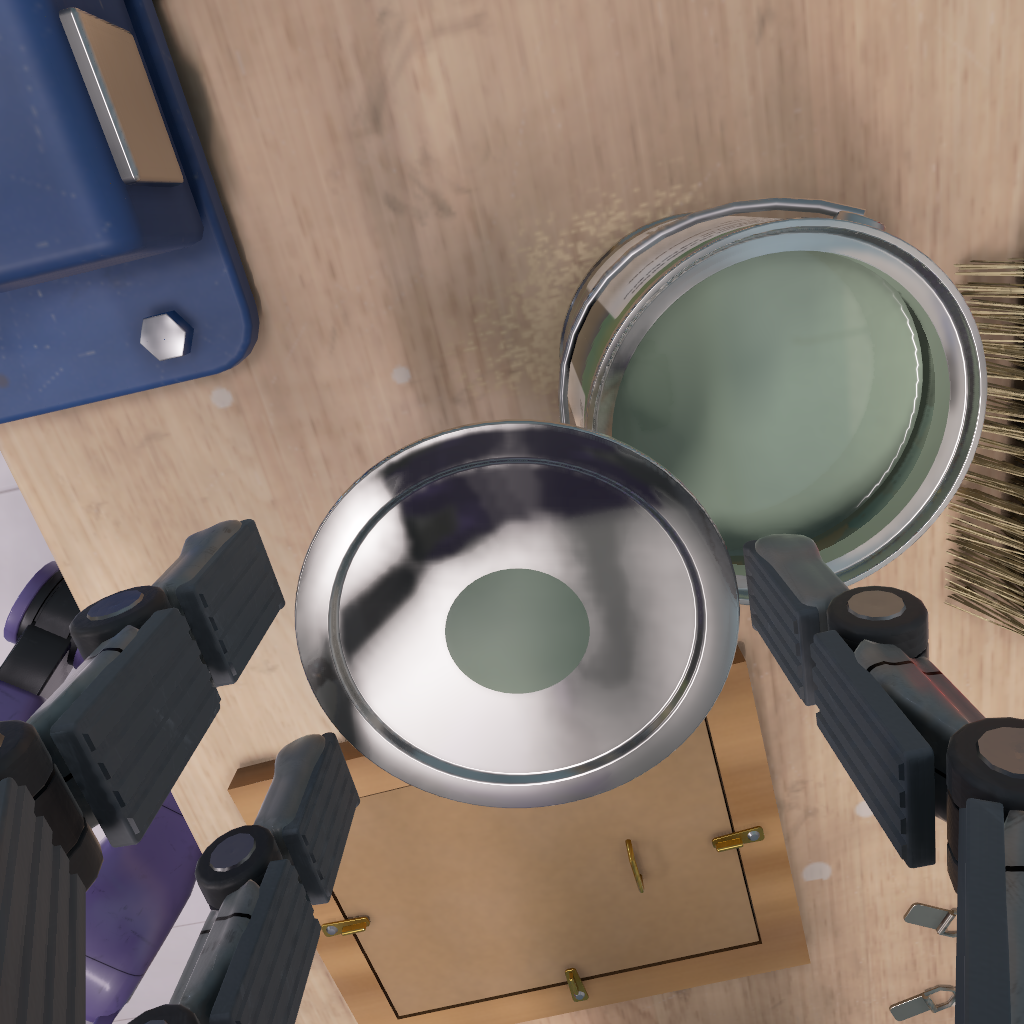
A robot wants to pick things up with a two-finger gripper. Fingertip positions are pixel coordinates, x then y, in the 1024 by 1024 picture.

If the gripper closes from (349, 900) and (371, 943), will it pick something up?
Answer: Yes

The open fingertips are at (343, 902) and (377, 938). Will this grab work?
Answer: Yes

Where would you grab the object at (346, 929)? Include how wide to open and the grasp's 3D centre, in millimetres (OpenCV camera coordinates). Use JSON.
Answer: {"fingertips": [[338, 892], [366, 956]], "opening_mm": 46, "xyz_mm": [-82, 211, 389]}

